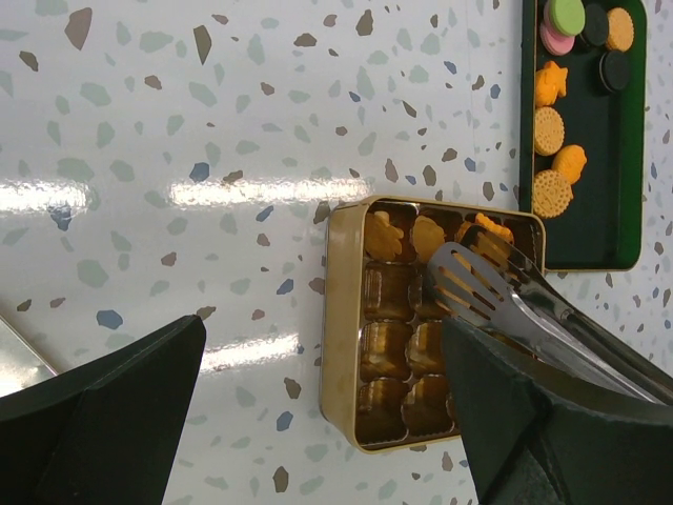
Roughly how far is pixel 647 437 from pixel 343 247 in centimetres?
25.5

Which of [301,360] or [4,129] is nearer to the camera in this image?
[4,129]

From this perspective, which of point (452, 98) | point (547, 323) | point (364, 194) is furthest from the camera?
point (452, 98)

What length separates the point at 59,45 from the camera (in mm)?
250

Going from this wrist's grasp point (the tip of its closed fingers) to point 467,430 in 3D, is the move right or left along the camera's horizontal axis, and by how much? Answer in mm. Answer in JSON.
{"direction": "right", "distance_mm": 45}

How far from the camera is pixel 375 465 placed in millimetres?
350

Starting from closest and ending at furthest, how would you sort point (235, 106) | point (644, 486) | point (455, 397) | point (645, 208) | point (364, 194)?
point (644, 486)
point (455, 397)
point (235, 106)
point (364, 194)
point (645, 208)

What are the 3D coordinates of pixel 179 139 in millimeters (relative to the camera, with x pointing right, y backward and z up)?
(-113, -279, 80)

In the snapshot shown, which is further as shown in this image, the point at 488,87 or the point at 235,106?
the point at 488,87

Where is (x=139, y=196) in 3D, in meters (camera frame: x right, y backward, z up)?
(-0.135, -0.270, 0.040)

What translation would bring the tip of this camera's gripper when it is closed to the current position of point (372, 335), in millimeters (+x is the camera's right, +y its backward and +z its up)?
(32, -185, -40)

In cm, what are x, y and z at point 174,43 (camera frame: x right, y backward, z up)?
(-11.6, -27.7, 14.5)

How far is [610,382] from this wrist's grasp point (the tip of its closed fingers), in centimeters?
14.9

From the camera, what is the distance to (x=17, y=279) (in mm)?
242

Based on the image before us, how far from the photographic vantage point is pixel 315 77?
1.054 ft

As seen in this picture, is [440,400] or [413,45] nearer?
[440,400]

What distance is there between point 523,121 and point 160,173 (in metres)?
0.342

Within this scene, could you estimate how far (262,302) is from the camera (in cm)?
30.6

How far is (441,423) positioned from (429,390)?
0.083ft

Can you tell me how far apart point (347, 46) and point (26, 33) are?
216 mm

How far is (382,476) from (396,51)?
1.207 feet

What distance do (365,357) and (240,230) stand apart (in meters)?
0.140

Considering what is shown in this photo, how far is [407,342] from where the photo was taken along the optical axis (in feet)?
1.003

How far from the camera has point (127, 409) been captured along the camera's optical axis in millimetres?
94

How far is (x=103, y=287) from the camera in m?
0.262

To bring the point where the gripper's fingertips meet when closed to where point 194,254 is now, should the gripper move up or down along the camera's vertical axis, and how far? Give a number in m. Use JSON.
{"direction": "up", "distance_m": 0.026}

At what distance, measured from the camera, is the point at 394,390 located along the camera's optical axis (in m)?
0.312
